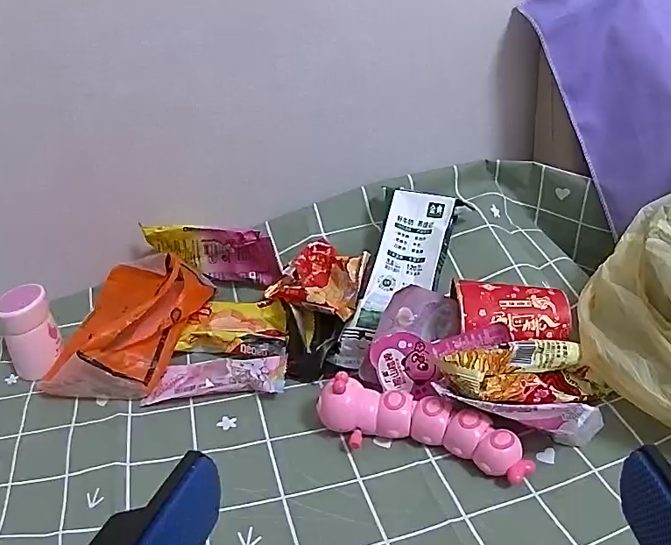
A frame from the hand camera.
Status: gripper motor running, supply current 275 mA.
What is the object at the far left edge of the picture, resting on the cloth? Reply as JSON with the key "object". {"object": "pink bottle-like container"}
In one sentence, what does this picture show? It shows assorted snack wrappers and a few pink items spread over a green checked cloth against a pale wall.
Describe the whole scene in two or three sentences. A collection of colorful crumpled wrappers and packets lies on a green cloth with a white grid pattern, along with a pink segmented toy and a pink bottle-like container. A pale wall is behind them, with purple fabric hanging at the upper right and a translucent yellowish plastic bag at the right edge. Two dark blue gripper tips show at the bottom corners.
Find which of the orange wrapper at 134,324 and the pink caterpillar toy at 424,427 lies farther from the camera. the orange wrapper
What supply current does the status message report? The reported supply current is 275 mA.
